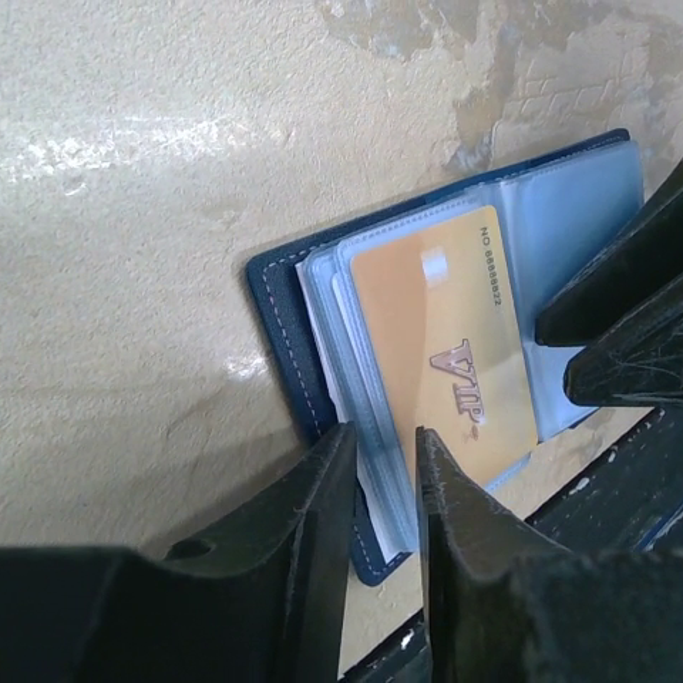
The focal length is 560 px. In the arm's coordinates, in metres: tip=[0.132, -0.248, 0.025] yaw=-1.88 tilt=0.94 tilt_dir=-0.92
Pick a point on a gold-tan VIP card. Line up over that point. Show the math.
Gold-tan VIP card: pixel (436, 298)
Going straight down, the gripper lands at: (354, 426)
Offset right in the picture ≈ 0.021 m
Offset up in the picture ≈ 0.036 m
Picture right, in the arm's axes = (cos(yaw), sin(yaw)) = (cos(-1.88), sin(-1.88)) = (-0.304, -0.953)
Picture up, in the arm's axes = (-sin(yaw), cos(yaw)) = (0.953, -0.304)
Move = offset right · picture right + offset up · picture up = 0.021 · (-0.304, -0.953) + 0.036 · (0.953, -0.304) = (0.028, -0.031) m
Target = tip + move = (0.132, -0.248) + (0.028, -0.031) = (0.160, -0.279) m
Length of the move = √(0.028² + (-0.031)²) = 0.042 m
Already lined up (within 0.02 m)? 0.042 ≥ 0.02, so no
